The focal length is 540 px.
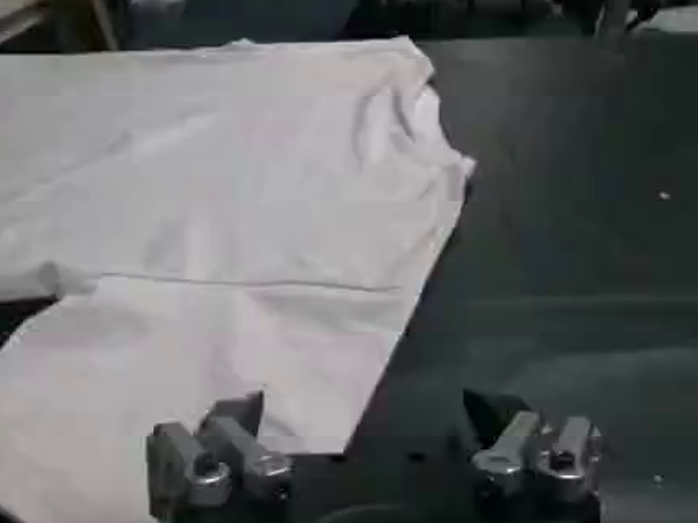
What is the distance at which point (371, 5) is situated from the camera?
5.180 feet

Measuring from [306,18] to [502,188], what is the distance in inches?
154.51

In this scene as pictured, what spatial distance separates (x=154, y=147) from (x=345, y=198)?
0.186 metres

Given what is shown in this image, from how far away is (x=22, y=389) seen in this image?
25.5 centimetres

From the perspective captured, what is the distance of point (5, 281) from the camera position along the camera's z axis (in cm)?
32.3

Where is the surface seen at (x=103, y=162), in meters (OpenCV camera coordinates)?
(-0.204, -0.082, 0.440)

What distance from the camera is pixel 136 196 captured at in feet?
1.302

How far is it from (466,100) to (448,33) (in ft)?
4.009

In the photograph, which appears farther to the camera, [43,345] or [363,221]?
[363,221]

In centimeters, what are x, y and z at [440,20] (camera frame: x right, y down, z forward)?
(26.3, -69.3, 154.9)

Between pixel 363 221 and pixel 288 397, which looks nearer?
pixel 288 397

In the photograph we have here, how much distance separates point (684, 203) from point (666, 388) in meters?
0.175

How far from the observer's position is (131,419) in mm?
242

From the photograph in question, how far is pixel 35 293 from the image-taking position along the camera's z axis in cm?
31.9

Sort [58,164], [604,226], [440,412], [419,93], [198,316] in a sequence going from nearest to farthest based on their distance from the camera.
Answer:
[440,412] → [198,316] → [604,226] → [58,164] → [419,93]

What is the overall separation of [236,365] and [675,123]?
42.9 centimetres

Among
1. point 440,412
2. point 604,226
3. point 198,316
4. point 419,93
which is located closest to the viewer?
point 440,412

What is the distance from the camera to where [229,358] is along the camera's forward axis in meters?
0.267

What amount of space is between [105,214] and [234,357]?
0.181 meters

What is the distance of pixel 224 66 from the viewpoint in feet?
2.010

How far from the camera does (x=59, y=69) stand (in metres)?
0.632

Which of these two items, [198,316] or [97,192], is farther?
[97,192]

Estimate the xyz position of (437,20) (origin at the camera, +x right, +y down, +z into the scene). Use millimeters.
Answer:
(252, -689, 1541)
